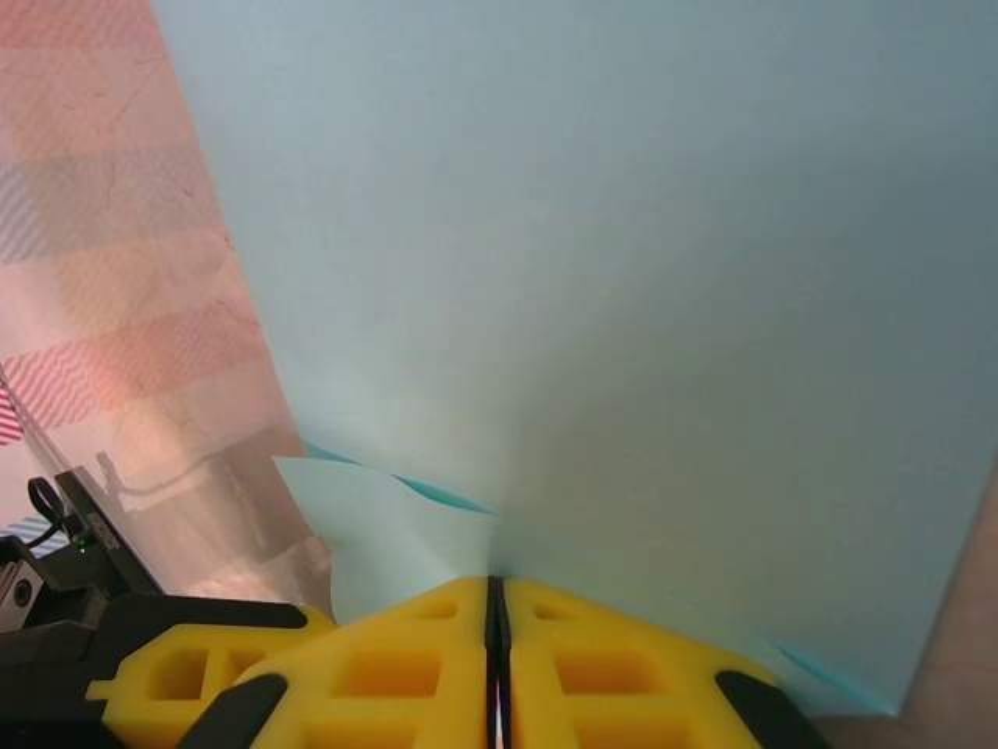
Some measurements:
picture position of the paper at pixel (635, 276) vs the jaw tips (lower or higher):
Higher
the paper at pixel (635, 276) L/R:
Right
